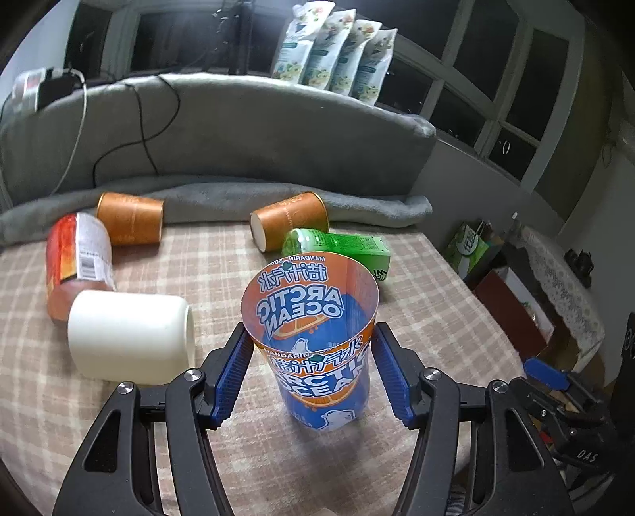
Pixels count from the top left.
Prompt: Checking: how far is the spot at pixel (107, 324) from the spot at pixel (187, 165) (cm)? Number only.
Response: 26.4

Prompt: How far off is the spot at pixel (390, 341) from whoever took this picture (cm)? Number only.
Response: 9.9

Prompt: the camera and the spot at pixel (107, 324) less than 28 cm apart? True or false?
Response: True

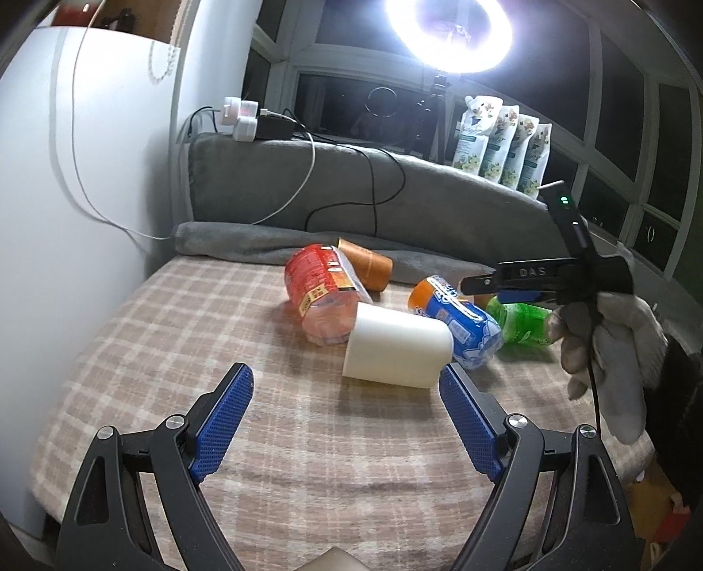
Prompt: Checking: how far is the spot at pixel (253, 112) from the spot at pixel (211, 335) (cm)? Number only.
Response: 36.5

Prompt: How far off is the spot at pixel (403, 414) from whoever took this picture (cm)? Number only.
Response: 23.5

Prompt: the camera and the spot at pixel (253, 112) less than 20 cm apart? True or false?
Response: False

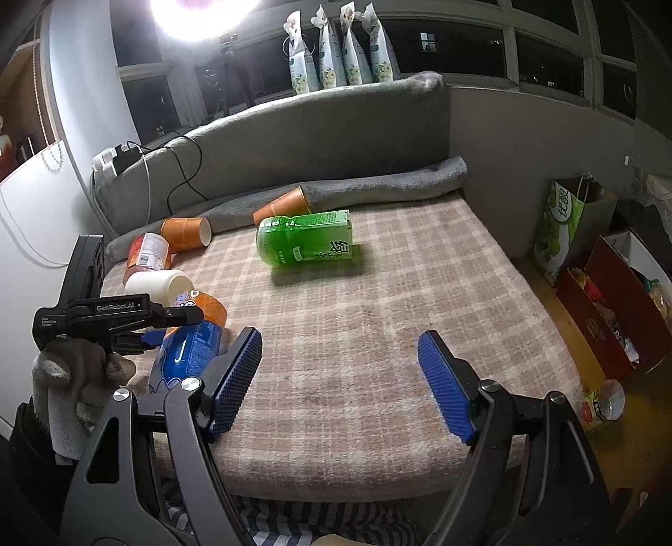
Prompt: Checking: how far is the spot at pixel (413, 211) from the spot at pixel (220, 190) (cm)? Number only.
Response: 37.0

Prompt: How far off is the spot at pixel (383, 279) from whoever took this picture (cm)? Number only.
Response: 30.1

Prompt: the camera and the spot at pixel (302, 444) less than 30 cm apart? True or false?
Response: True

